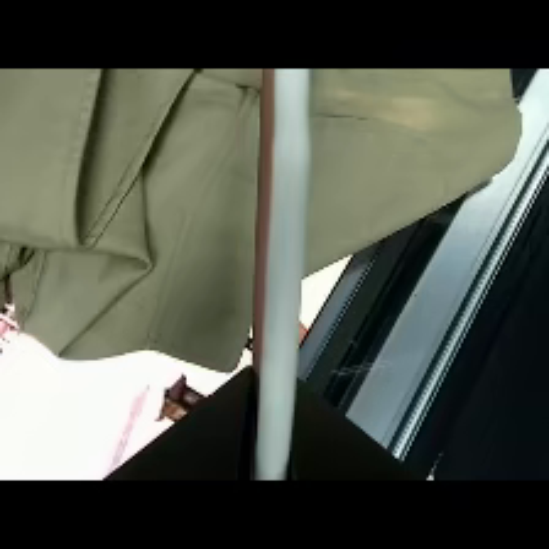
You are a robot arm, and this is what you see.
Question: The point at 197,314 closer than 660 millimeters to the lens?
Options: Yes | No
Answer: Yes

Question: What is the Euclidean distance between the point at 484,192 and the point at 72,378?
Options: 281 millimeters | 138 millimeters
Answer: 281 millimeters

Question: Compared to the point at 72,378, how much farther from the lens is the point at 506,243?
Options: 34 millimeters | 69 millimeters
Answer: 69 millimeters

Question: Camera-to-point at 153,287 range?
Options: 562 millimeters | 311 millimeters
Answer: 311 millimeters

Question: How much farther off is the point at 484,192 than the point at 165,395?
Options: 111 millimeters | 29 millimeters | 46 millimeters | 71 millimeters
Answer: 71 millimeters

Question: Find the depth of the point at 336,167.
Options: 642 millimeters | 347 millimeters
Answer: 347 millimeters

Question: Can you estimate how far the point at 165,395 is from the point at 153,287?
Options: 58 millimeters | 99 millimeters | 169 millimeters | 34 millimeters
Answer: 58 millimeters

